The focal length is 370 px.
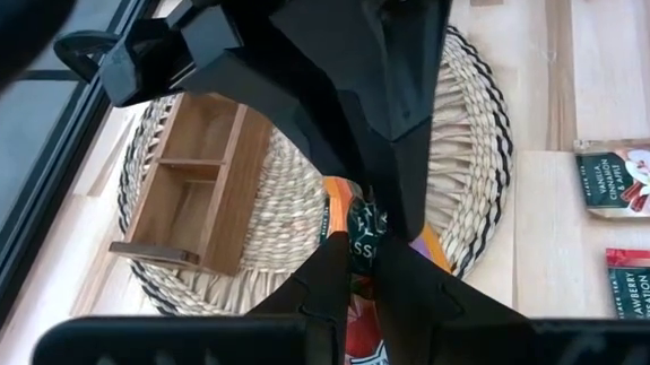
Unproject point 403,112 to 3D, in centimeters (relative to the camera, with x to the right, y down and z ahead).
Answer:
(2.1, -1.8, 9.6)

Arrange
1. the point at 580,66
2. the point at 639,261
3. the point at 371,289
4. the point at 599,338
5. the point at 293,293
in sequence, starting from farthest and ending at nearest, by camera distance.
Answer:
1. the point at 580,66
2. the point at 639,261
3. the point at 371,289
4. the point at 293,293
5. the point at 599,338

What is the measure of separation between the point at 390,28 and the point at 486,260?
22.0cm

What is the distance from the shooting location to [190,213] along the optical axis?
33.5cm

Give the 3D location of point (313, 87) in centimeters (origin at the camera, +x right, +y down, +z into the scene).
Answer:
(-0.3, -2.8, 10.8)

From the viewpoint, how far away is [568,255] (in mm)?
250

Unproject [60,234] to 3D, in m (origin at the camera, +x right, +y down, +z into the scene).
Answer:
(-0.278, 0.055, 0.384)

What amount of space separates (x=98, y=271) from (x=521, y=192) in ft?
1.26

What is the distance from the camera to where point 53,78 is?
6.541 feet

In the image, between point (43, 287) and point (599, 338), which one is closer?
point (599, 338)

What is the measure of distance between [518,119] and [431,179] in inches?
3.52

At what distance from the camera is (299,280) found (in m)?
0.07

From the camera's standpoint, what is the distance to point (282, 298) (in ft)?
0.21

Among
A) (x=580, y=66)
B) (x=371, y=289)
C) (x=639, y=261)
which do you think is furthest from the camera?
(x=580, y=66)

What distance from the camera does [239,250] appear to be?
0.31 meters

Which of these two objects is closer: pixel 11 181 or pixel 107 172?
pixel 107 172

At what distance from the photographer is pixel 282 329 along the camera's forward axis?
3.5 cm

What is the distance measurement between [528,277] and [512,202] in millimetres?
56

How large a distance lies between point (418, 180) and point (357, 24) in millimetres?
50

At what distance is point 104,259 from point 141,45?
306 mm

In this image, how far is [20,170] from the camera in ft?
5.72

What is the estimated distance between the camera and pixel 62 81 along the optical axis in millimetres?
1956

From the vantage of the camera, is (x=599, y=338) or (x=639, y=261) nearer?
(x=599, y=338)
